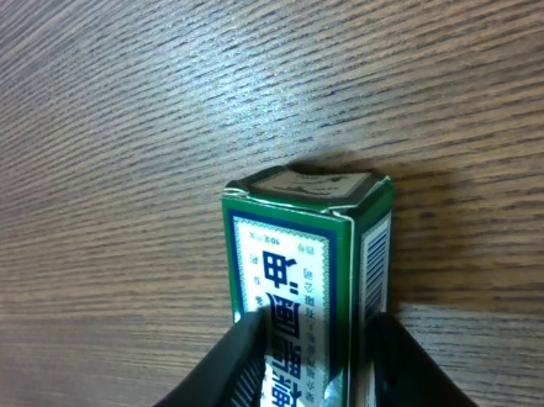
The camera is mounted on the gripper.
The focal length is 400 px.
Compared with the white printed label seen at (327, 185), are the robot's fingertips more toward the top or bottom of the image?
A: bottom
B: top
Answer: A
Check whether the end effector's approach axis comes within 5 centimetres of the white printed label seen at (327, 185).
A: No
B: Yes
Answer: B
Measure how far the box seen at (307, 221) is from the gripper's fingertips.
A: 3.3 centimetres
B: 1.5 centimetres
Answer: A
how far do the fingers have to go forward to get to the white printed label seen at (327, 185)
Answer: 1.0 centimetres
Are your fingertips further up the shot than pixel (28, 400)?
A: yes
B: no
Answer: A
